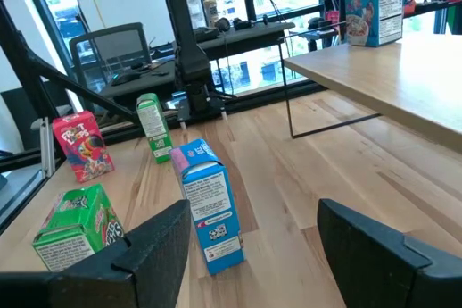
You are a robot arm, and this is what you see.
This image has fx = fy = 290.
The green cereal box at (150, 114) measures 44 mm across.
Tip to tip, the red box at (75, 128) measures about 130 mm.
